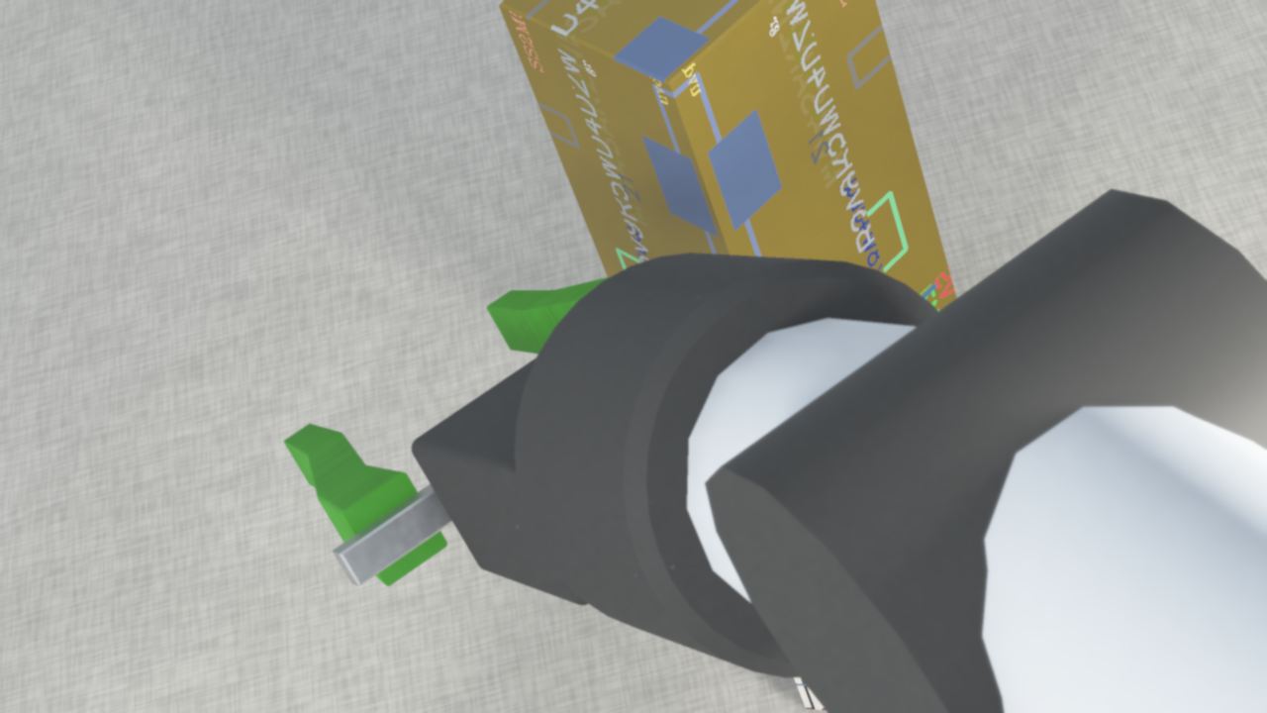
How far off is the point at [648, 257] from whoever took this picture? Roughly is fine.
The estimated depth of the point at [648, 257] from the camera is 77 centimeters.
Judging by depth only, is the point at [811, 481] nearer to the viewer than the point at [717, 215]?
Yep.
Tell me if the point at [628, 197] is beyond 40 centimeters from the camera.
Yep.
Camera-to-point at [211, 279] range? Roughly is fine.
Measured from the camera, the point at [211, 279] is 98 centimeters away.
